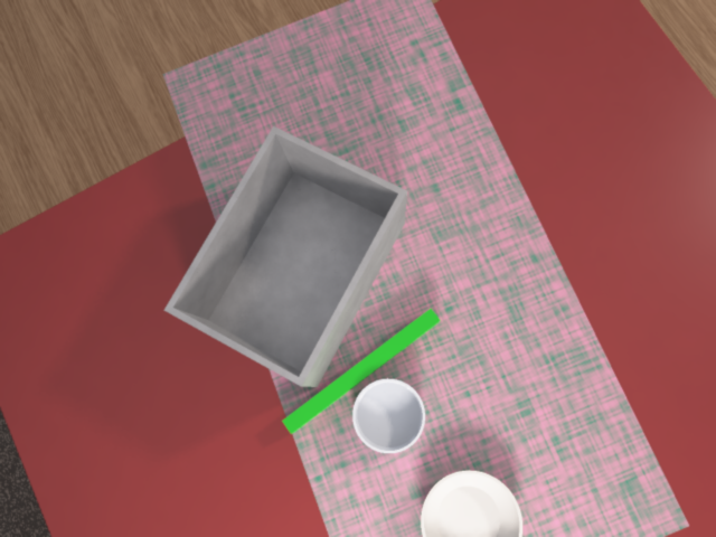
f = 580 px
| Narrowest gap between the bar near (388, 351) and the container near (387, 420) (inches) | 0.3 |
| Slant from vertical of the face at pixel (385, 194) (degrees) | 0 |
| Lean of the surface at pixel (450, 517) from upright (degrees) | 90 |
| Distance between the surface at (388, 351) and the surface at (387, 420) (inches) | 2.7 |
